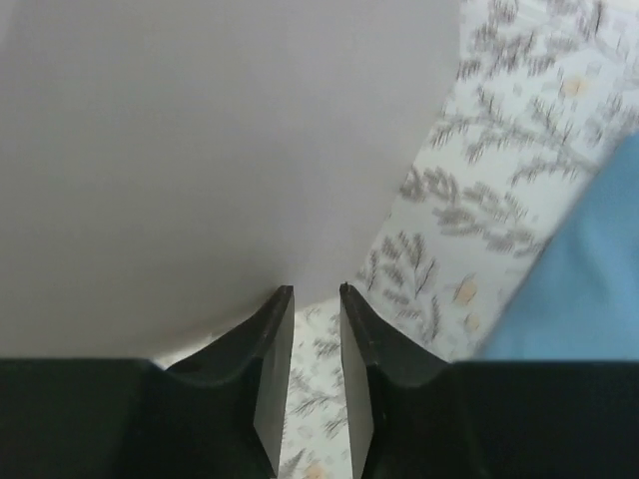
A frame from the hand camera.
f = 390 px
From where this photo was taken, how far away is point (x=595, y=154)? Report lengths in cm. Answer in JSON. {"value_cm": 22.0}
From this vantage point, how far off is point (x=260, y=439)? Report lengths in cm. Answer in JSON. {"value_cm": 7.6}
What's the extra depth of point (x=254, y=325) beyond point (x=543, y=382)? Report lengths in cm. Answer in JSON. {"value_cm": 6.9}
I want to know how far point (x=623, y=70) is from the camera. Report lengths in cm. Answer in JSON. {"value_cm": 21.7}
